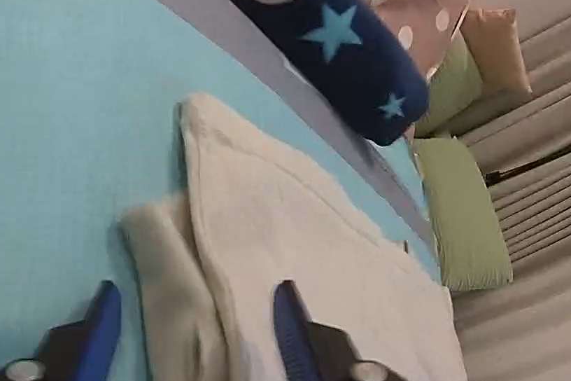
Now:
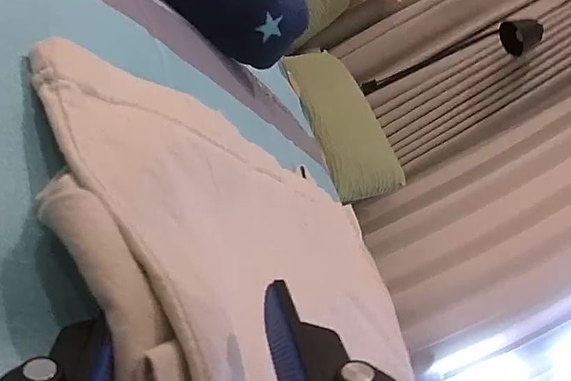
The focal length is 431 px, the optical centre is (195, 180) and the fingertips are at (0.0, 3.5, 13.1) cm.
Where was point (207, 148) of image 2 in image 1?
[315, 203]
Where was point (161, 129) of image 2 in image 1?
[278, 180]
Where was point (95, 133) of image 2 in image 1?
[219, 174]
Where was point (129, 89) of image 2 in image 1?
[259, 144]
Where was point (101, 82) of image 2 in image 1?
[237, 134]
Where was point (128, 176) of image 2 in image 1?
[233, 212]
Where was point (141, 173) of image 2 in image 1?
[246, 211]
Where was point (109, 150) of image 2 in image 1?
[225, 188]
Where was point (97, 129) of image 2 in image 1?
[221, 171]
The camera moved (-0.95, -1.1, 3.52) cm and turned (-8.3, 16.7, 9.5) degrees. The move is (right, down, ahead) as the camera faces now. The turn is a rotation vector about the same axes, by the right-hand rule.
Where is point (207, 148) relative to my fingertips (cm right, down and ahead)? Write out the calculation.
Match in image 1: (315, 203)
Lens distortion: too large to triangulate
Depth ≈ 21.1 cm
Right of the camera = (x - centre x) · depth / focal length = (207 - 195) · 21.1 / 431 = 0.6 cm
Down from the camera = (y - centre y) · depth / focal length = (148 - 180) · 21.1 / 431 = -1.6 cm
Offset = (right, down, depth) - fingertips = (0.6, -1.6, 21.1) - (0.0, 3.5, 13.1) = (0.6, -5.1, 8.0) cm
Would the fingertips close on that exact spot? no
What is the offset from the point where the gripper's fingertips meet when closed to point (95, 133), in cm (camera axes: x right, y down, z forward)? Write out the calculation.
Match in image 1: (219, 174)
Lens distortion: small
Corrected for the turn = (219, 174) rotated by (8.3, -16.7, -9.5) degrees = (84, 116)
Parallax in y = 116 - 133 = -17 px
Pixels from centre = 116 - 180 = -64 px
Depth = (focal length · move down - pixels from centre · move ahead) / parallax = (431 · (-1.1) - (-64) · 3.52) / (-17) = (-474.1 - (-225.28)) / (-17) = -248.82 / (-17) = 14.6 cm
Right of the camera = (x - centre x) · depth / focal length = (95 - 195) · 14.6 / 431 = -3.4 cm
Down from the camera = (y - centre y) · depth / focal length = (133 - 180) · 14.6 / 431 = -1.6 cm
Offset = (right, down, depth) - fingertips = (-3.4, -1.6, 14.6) - (0.0, 3.5, 13.1) = (-3.4, -5.1, 1.5) cm
Would the fingertips close on that exact spot? no
